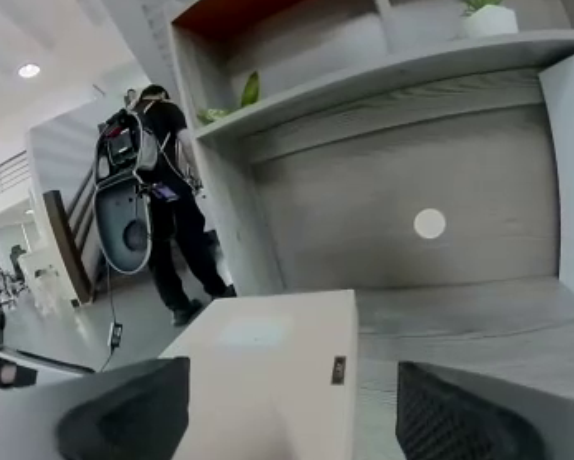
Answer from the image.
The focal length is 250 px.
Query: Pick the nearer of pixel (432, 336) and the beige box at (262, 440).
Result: The beige box at (262, 440)
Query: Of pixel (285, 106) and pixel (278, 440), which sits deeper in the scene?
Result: Pixel (285, 106)
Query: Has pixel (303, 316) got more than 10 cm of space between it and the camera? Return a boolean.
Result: True
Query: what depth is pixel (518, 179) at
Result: 29.5 cm
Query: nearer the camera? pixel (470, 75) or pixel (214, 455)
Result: Pixel (214, 455)
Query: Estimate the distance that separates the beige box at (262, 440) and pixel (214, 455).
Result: 3.8 cm
